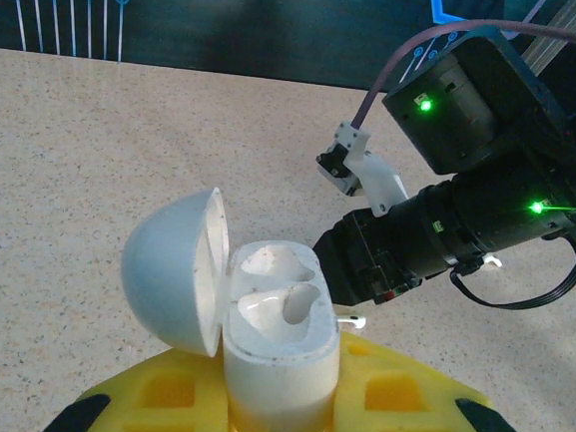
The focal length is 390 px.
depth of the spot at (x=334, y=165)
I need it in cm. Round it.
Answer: Somewhere near 31 cm.
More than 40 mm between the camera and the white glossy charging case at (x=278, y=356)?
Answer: Yes.
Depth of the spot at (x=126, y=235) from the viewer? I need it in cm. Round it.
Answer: Somewhere near 35 cm.
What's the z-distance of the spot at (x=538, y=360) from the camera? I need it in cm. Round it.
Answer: About 43 cm from the camera.
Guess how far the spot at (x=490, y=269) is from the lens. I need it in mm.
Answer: It's about 504 mm away.
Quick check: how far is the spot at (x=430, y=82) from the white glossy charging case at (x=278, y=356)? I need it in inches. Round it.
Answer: About 8 in, straight-line.
